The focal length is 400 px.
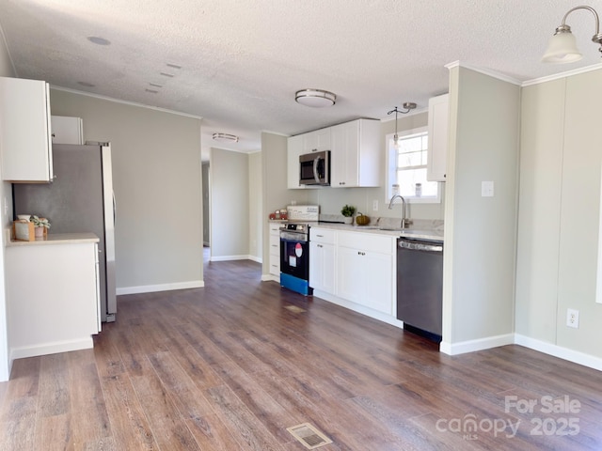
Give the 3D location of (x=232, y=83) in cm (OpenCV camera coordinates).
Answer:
(-67, -140, 394)

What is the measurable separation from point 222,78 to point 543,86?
9.03ft

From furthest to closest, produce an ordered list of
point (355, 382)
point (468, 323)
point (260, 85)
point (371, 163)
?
1. point (371, 163)
2. point (260, 85)
3. point (468, 323)
4. point (355, 382)

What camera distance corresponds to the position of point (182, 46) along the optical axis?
10.3ft

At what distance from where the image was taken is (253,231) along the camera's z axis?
8.19 metres

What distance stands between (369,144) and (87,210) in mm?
3121

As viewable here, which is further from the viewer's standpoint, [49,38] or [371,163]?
[371,163]

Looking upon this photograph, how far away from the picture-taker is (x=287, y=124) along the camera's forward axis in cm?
551

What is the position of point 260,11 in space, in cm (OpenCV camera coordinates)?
(-25, -129, 241)

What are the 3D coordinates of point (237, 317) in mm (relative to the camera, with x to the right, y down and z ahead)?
(-657, 950, 4156)

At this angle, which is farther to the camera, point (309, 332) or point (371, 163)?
point (371, 163)

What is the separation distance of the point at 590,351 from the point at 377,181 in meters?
2.68

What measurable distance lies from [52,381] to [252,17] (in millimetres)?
2698

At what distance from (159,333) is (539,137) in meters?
3.62

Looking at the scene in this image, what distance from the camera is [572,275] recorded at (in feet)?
9.83

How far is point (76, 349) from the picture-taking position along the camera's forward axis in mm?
3229

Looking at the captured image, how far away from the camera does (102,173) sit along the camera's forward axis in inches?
154

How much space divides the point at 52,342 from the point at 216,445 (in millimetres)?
1978

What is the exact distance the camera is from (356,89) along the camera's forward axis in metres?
3.74

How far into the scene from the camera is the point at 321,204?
6.10 metres

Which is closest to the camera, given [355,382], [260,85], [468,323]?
[355,382]

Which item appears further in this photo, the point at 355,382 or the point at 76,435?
the point at 355,382

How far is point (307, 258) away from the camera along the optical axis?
16.8ft
